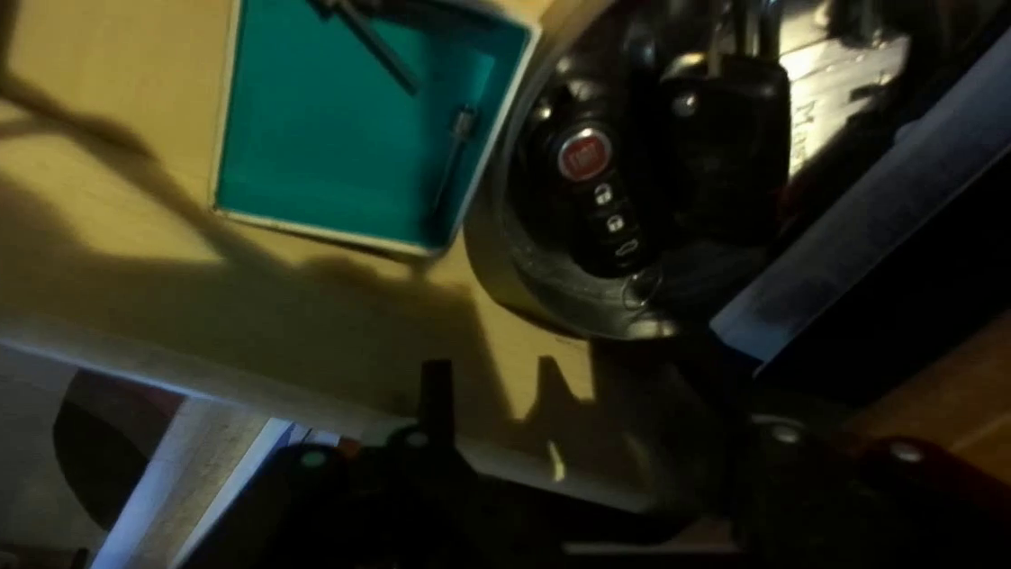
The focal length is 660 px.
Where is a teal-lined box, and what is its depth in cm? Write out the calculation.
Position in the image: (328, 134)
Endpoints: (228, 84), (496, 140)
Size in pixels = √((496 - 228)² + (140 - 84)²) = 274 px
Actual size ≈ 7.0 cm
Depth = focal length × actual size / size in pixels = 660 × 7.0 / 274 = 16.9 cm
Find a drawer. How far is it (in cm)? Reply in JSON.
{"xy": [130, 307], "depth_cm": 14.5}
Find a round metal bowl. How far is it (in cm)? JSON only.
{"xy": [530, 269], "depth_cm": 21.7}
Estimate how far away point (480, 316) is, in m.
0.225
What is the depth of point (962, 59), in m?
0.168
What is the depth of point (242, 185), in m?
0.181
